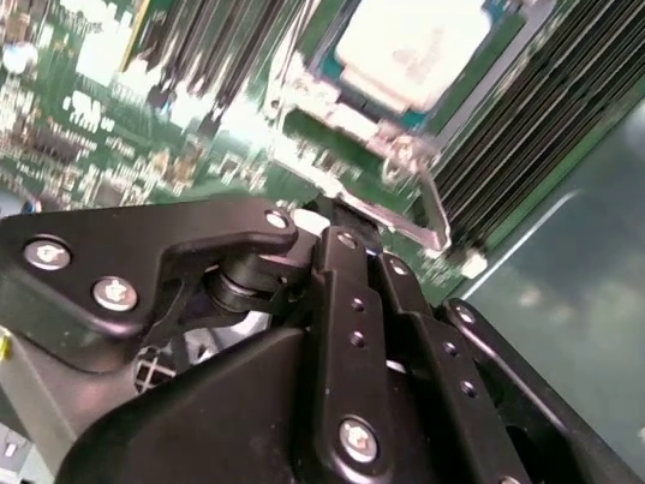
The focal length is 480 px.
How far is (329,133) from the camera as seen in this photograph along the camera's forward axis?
0.639 feet

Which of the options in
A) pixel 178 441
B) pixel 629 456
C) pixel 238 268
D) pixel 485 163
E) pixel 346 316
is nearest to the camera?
pixel 178 441

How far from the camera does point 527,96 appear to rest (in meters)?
0.186

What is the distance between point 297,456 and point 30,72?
0.185 m

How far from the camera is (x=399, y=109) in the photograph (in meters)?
0.183

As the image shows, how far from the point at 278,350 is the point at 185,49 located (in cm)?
13.2

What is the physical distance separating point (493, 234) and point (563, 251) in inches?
1.31

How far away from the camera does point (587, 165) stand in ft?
0.655

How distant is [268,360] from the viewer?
8.1 cm

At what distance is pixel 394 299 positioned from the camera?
4.48 inches

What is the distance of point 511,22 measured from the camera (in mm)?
171

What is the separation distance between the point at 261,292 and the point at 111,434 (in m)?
0.062

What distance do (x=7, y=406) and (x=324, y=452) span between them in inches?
2.21

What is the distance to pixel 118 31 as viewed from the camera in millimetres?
172

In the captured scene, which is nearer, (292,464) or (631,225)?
(292,464)

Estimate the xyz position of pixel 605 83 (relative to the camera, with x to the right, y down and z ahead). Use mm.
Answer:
(109, -61, 185)

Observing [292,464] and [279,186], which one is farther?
[279,186]

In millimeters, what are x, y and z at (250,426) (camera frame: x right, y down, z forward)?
(-10, 26, 67)

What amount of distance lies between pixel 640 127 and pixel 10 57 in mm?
240

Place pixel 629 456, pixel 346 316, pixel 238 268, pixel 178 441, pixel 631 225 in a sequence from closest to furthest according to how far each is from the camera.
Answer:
pixel 178 441
pixel 346 316
pixel 238 268
pixel 629 456
pixel 631 225

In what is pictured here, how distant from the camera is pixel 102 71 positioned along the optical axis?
0.180m

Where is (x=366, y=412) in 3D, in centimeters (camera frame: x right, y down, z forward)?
(0.6, 2.5, 7.0)
